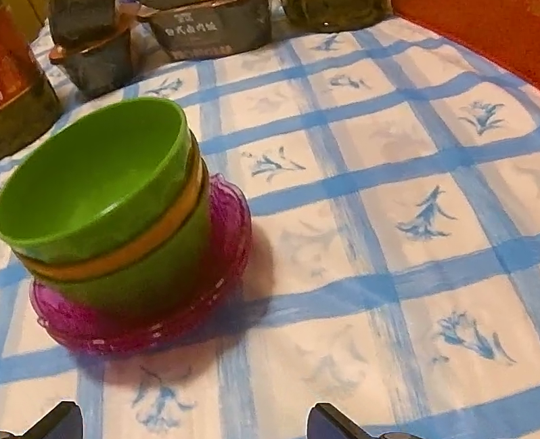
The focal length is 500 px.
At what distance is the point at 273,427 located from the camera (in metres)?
0.30

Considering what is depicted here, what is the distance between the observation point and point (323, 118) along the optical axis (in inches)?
20.88

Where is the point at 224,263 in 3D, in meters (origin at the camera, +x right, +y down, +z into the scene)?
(-0.031, 0.030, 0.347)

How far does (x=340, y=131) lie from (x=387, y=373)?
0.27m

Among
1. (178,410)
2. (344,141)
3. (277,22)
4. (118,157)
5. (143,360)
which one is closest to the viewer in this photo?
(178,410)

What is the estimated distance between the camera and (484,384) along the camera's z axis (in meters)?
0.28

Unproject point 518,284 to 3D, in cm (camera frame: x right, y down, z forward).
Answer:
(17.9, 4.0, 33.0)

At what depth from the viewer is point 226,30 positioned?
0.67 m

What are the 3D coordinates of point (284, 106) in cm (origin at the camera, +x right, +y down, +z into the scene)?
(1.8, -12.8, 56.4)

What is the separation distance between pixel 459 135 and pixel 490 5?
18.1 centimetres

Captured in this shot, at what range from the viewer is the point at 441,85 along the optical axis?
528 mm

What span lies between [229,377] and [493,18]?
47.8cm

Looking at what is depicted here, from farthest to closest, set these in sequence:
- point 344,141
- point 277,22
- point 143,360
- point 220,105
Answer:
point 277,22 → point 220,105 → point 344,141 → point 143,360

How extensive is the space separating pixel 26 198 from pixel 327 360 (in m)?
0.25

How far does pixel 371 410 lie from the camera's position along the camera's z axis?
29.2 cm

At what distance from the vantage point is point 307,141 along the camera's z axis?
19.91 inches

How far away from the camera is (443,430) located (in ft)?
0.89

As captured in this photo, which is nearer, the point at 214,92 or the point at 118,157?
the point at 118,157

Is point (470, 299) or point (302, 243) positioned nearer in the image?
point (470, 299)

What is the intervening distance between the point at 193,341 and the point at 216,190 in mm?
123

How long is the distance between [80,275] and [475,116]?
0.40 m

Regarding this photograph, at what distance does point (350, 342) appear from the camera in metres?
0.33

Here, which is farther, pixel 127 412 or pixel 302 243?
pixel 302 243
